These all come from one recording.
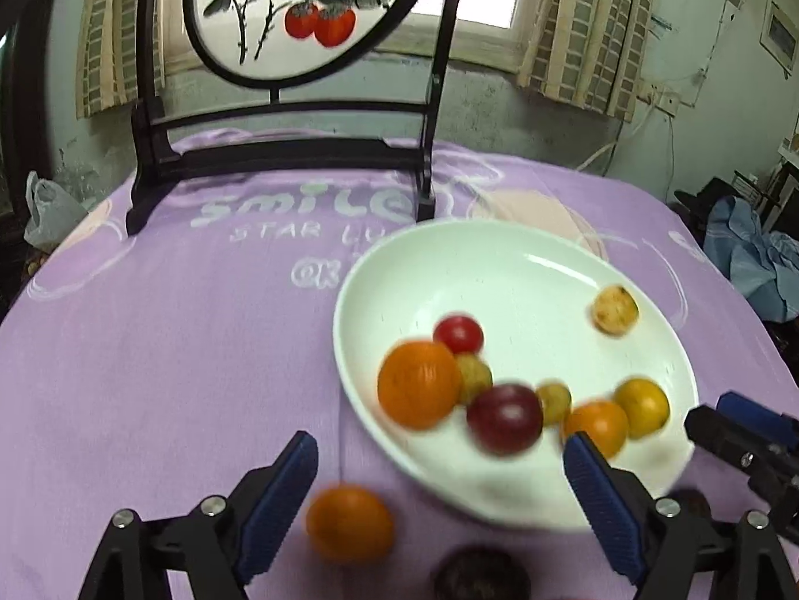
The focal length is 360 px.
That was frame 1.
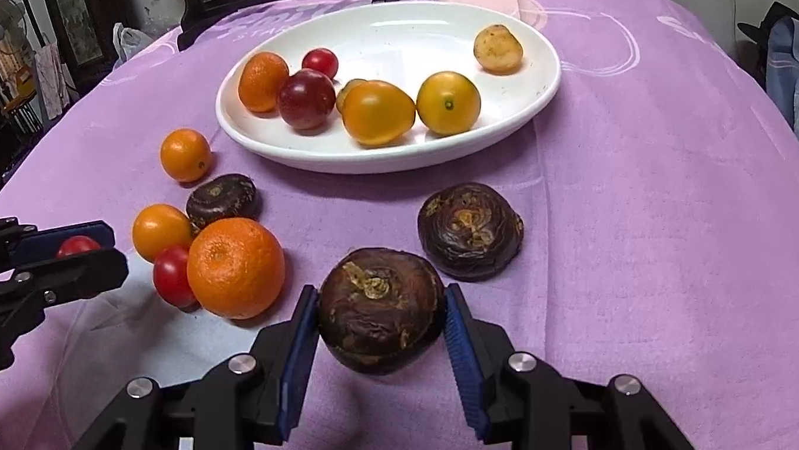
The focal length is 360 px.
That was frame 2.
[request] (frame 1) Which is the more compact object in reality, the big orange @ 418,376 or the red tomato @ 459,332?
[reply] red tomato
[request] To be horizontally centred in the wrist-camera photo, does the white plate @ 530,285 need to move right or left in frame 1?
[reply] left
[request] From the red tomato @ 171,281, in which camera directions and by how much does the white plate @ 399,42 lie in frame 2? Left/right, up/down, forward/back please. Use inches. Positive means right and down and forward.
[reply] (4.6, -7.4, 6.6)
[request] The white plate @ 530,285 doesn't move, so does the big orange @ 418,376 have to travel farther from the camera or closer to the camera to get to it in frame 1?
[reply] farther
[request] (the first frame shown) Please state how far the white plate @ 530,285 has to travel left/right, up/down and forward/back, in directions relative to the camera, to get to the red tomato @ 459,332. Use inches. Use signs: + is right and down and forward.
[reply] (-2.5, 1.6, -3.2)
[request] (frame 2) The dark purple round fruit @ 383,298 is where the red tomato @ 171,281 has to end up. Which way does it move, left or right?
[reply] right
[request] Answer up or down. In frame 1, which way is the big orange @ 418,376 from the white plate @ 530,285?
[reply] down
